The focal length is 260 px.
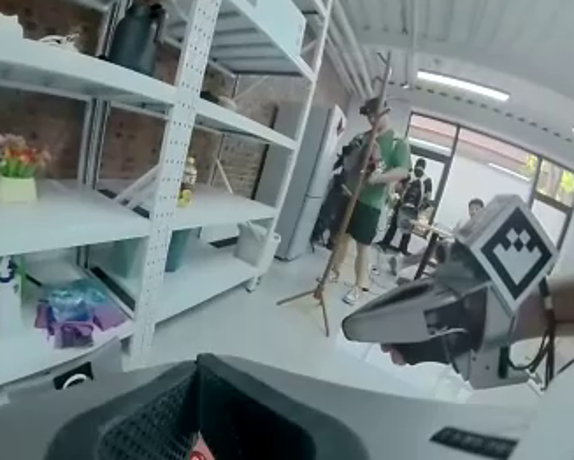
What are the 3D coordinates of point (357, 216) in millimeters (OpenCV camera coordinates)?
(613, -113, 2421)

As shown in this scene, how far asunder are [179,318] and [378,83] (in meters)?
5.228

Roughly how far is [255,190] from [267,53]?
1542mm

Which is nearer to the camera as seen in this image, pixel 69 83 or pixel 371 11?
pixel 69 83

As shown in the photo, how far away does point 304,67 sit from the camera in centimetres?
135.0

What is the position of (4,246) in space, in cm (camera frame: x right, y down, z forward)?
(-59.6, 3.8, 35.8)

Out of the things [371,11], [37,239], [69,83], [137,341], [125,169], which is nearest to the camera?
[37,239]

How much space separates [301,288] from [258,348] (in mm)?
912

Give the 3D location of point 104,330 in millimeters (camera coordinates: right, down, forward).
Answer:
(-611, 367, 739)

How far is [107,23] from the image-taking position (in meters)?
0.792

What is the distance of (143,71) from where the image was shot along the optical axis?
1.911 feet

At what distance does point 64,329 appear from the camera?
0.620 meters

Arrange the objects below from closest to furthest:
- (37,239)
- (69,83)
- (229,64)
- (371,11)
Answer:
1. (37,239)
2. (69,83)
3. (229,64)
4. (371,11)

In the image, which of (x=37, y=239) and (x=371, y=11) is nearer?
(x=37, y=239)

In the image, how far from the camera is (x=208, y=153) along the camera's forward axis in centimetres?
182.2

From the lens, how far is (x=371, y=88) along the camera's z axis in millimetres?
4331

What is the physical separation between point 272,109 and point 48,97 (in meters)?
2.031

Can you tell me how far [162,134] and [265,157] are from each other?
133.9 cm

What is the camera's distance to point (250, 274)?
171.2 cm

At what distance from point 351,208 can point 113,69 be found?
4.711ft

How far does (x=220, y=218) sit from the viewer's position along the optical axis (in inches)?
45.52

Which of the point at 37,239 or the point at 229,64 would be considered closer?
the point at 37,239

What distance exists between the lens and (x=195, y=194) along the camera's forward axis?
1390 mm
